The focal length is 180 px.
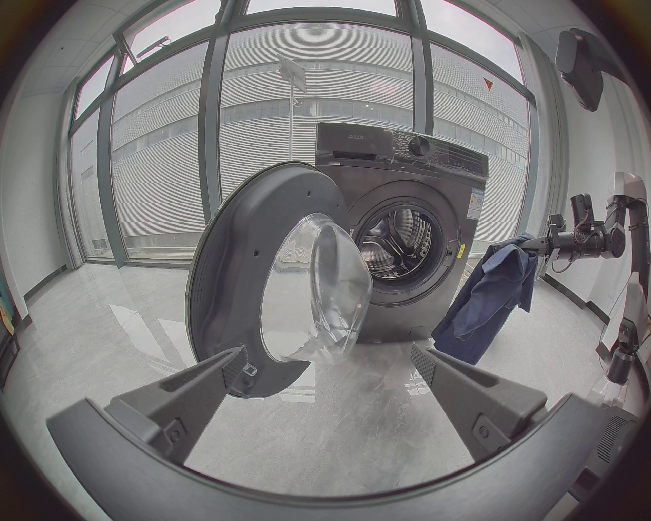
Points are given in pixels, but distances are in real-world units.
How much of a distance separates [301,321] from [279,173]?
194 millimetres

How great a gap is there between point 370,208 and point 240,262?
435 millimetres

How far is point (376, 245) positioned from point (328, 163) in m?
0.504

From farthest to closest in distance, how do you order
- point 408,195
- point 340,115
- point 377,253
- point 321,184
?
1. point 340,115
2. point 377,253
3. point 408,195
4. point 321,184

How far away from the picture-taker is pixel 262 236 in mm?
190

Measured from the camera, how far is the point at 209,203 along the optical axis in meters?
1.068

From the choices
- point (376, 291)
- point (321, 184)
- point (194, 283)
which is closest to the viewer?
point (194, 283)

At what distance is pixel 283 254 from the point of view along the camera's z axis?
9.09 inches

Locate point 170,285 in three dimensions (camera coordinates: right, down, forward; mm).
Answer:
(-1192, 198, 1078)

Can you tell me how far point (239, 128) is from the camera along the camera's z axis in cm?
99.6

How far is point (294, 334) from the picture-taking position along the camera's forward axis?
0.757 feet

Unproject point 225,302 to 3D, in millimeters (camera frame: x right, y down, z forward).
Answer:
(-104, 45, 168)

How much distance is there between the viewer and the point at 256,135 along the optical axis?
40.41 inches

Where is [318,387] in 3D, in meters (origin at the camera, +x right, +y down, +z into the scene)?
(-0.023, 0.471, 0.561)

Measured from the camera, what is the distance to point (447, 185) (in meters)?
0.457

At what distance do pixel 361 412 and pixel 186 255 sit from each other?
1.732 metres

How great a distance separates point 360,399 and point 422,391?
0.814ft

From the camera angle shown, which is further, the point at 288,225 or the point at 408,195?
the point at 408,195

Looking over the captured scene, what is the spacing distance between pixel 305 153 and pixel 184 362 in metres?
1.370

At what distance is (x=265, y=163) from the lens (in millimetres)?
1111

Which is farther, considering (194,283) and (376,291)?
(376,291)

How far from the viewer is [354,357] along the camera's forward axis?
689mm

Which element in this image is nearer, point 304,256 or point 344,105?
point 304,256
